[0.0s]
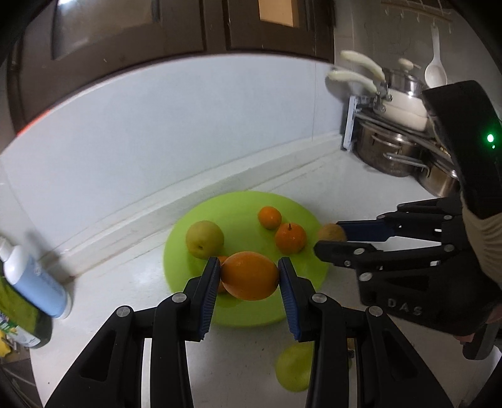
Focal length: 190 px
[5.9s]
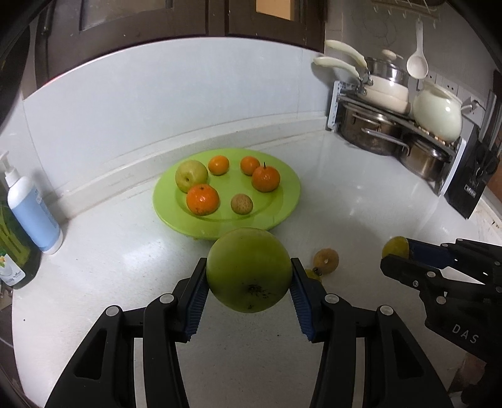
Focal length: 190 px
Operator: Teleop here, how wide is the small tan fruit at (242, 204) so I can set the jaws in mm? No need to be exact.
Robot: Roughly 29 mm
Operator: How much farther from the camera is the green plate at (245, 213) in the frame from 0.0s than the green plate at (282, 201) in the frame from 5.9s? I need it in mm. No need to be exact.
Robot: 49 mm
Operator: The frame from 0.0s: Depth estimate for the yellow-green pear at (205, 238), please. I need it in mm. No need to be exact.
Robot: Roughly 227 mm
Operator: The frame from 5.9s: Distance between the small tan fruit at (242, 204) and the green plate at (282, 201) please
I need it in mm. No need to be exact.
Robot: Roughly 58 mm
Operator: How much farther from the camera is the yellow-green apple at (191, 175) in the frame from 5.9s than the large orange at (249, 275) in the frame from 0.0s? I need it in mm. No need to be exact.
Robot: 160 mm
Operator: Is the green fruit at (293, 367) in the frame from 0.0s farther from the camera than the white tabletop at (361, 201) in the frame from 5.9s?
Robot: No
